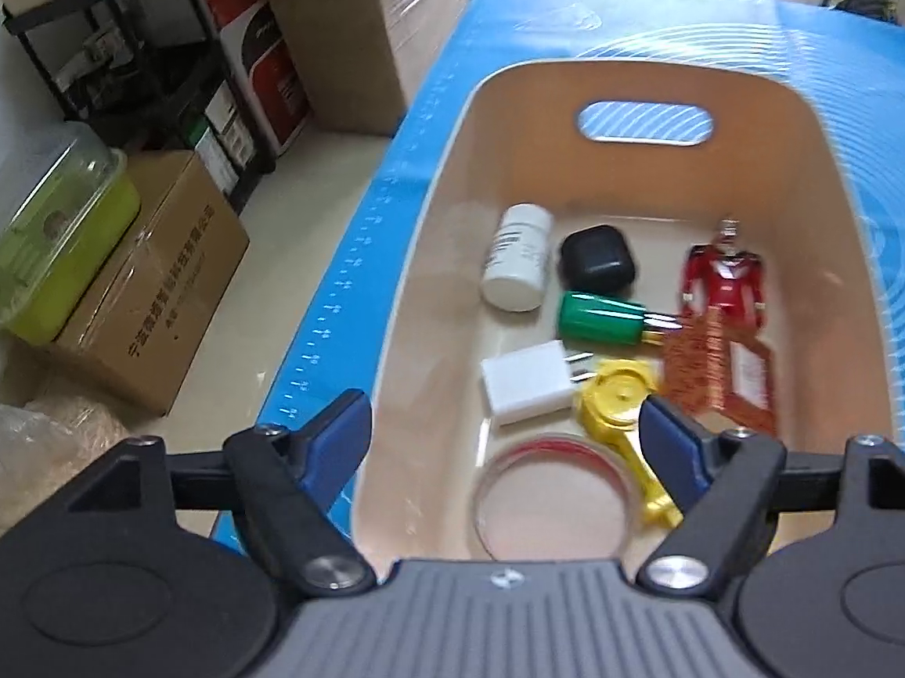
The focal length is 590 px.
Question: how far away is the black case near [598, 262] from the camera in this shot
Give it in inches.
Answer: 14 inches

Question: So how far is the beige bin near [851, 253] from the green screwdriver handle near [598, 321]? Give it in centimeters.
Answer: 14 centimeters

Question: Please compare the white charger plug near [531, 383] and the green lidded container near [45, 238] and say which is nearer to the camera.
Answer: the white charger plug

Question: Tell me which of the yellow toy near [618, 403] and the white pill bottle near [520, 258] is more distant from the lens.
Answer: the white pill bottle

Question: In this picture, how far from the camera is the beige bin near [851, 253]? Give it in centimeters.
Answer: 25 centimeters

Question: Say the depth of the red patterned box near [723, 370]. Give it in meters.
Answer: 0.27 meters

